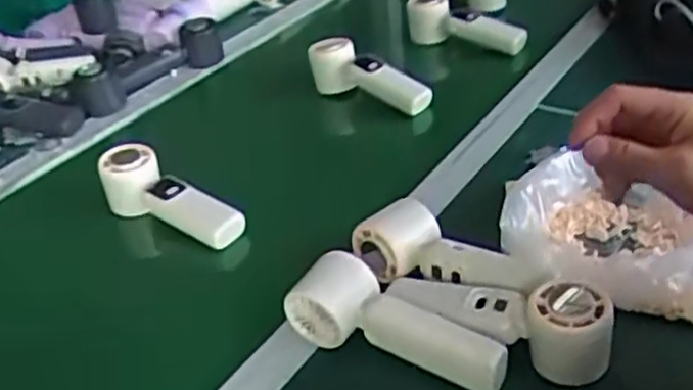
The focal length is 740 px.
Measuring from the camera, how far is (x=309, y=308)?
0.546 m

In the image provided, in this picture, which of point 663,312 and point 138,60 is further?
point 138,60

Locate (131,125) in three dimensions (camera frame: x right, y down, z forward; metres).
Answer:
(-0.272, -0.088, 0.936)

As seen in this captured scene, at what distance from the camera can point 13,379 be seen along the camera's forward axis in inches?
34.52

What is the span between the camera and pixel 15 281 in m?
0.826

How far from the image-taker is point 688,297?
55.2cm

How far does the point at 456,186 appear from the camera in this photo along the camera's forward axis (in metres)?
0.736

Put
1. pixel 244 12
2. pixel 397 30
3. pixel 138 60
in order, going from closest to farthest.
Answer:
pixel 138 60 < pixel 244 12 < pixel 397 30

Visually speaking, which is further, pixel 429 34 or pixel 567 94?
pixel 429 34

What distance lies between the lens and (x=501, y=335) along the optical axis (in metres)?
0.528

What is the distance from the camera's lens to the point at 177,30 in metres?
1.034

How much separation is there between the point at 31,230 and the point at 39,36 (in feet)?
1.235

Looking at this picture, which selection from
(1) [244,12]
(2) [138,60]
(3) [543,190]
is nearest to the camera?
(3) [543,190]

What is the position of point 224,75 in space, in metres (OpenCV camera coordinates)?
(-0.172, -0.169, 1.045)

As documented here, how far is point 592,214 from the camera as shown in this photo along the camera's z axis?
0.658m

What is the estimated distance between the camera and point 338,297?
555mm

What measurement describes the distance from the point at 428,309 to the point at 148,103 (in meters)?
0.554

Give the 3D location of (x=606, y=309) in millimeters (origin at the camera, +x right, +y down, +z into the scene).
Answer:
(177, 78, 503)

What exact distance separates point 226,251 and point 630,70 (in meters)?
0.586

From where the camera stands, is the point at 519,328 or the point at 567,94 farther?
the point at 567,94

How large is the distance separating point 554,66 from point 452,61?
0.431 feet

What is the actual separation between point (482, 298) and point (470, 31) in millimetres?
549

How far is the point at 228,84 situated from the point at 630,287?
2.154 ft
